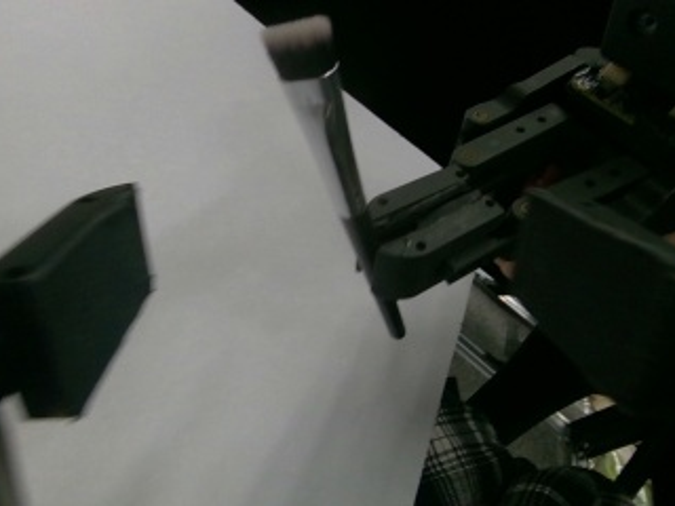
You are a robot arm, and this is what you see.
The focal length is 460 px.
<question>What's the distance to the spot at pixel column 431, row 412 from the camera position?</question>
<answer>26.7 cm</answer>
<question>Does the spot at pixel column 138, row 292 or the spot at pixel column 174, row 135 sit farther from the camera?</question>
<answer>The spot at pixel column 174, row 135</answer>
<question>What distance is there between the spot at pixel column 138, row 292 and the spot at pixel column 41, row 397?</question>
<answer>2.8 cm</answer>
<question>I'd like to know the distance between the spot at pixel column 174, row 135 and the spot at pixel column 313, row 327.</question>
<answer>15.7 cm</answer>
